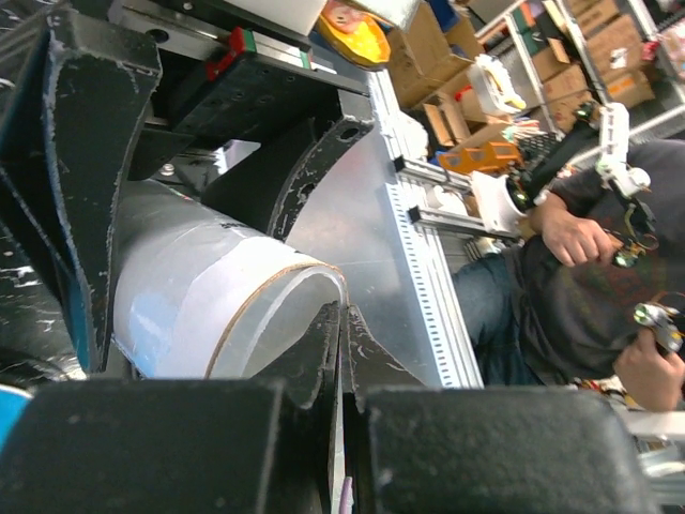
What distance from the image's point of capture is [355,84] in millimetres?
158

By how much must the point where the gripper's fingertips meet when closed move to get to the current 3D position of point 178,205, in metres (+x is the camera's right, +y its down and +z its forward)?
(-0.062, -0.041, 0.011)

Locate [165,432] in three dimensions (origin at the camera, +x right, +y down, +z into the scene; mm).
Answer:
(-14, 13, 32)

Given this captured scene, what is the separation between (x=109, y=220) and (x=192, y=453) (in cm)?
11.7

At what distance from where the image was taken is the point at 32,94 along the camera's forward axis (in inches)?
4.06

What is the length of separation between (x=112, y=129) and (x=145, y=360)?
0.07 m

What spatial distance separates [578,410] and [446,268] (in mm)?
808

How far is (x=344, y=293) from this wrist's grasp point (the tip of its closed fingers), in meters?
0.01

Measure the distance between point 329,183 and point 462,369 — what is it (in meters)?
0.40

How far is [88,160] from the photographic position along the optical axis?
11.1 cm

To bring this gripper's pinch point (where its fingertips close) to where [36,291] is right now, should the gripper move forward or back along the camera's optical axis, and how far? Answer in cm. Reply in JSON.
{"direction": "forward", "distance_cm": 20.9}

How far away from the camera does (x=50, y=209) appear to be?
0.14m

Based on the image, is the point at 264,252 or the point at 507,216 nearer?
the point at 264,252

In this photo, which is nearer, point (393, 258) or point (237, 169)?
point (237, 169)

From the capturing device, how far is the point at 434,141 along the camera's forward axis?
2.60m

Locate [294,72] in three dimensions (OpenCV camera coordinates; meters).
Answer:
(-0.016, -0.061, 0.134)

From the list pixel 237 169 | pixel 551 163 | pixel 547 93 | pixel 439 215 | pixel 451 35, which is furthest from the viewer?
pixel 547 93

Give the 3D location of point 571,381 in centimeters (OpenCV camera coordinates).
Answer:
(52.5, 27.9, 95.6)

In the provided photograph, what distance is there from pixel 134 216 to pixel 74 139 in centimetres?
5.0

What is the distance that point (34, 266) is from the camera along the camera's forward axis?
15.2 cm

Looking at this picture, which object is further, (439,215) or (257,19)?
(439,215)

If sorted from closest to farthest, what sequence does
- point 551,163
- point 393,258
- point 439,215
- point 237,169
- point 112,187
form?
point 112,187
point 237,169
point 393,258
point 439,215
point 551,163

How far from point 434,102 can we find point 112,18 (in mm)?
2849

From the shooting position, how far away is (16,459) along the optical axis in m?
0.03

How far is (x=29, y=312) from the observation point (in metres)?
0.35

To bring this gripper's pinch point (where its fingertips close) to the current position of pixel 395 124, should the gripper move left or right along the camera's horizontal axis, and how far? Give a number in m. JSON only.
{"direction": "right", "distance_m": 0.110}

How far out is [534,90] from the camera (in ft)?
10.35
